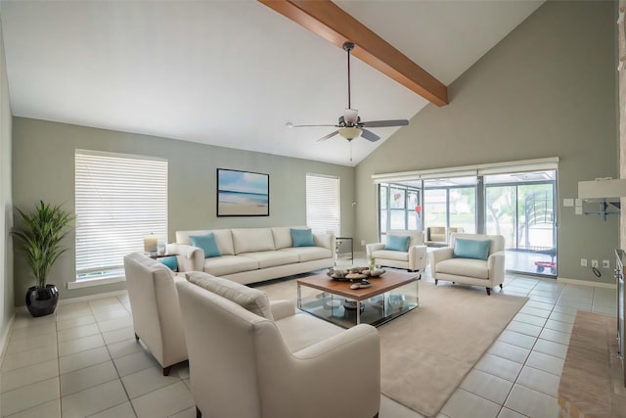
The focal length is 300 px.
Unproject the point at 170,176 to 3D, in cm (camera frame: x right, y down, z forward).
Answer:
(-239, -54, 496)

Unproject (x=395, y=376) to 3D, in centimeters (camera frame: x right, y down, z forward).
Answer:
(62, 125, 221)

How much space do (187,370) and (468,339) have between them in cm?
252

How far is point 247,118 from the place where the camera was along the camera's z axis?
16.4 feet

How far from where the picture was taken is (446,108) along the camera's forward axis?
623 centimetres

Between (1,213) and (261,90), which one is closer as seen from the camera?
(1,213)

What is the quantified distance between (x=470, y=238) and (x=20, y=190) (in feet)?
21.3

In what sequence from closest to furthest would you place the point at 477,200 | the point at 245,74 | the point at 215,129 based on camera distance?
1. the point at 245,74
2. the point at 215,129
3. the point at 477,200

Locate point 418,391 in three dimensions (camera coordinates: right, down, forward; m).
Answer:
(0.72, 1.25, 2.03)

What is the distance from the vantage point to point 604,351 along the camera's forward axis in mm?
2211

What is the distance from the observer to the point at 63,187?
4.00 metres

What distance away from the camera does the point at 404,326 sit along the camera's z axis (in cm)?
312

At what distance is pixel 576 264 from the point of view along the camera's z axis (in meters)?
4.83

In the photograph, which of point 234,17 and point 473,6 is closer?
point 234,17

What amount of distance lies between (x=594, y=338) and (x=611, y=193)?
47.6 inches

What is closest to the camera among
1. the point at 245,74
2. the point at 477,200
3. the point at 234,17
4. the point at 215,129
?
the point at 234,17

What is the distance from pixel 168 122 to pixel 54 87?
1376mm

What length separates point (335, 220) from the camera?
7746 mm

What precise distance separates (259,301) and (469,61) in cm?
629

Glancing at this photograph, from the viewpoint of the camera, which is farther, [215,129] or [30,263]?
[215,129]

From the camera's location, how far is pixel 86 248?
420cm

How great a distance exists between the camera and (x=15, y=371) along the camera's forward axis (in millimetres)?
2346

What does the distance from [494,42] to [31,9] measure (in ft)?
21.8
